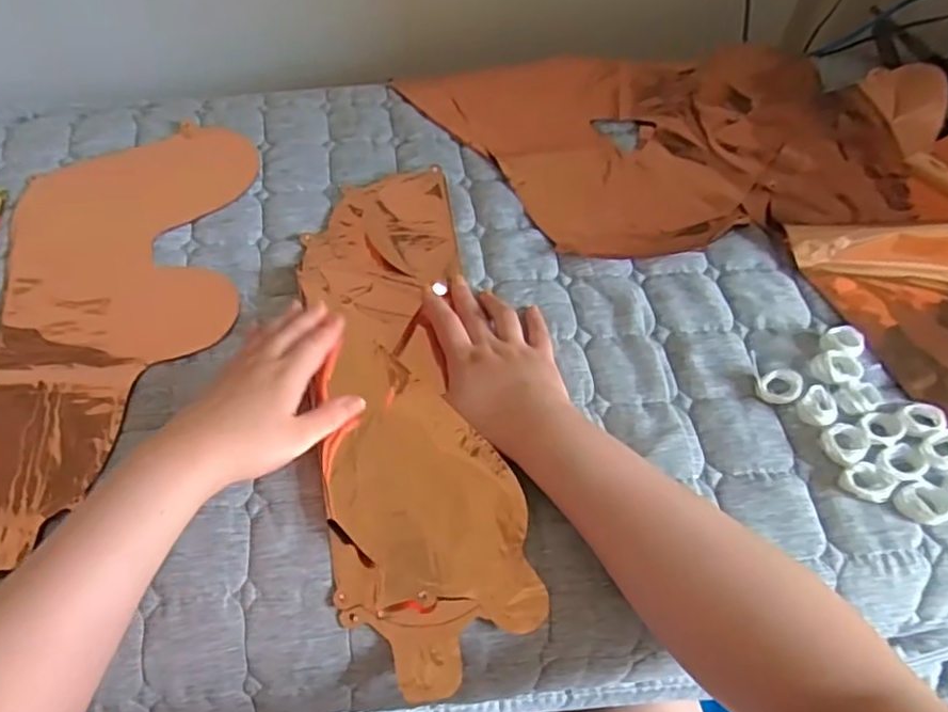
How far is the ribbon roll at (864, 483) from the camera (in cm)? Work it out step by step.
Edges: (840, 471), (891, 494)
Actual size ≈ 3.9 cm
Apparent size = √((891 - 840)² + (494 - 471)²) = 56 px
Focal length ≈ 660 px
Depth = focal length · actual size / apparent size = 660 · 3.9 / 56 = 46.0 cm
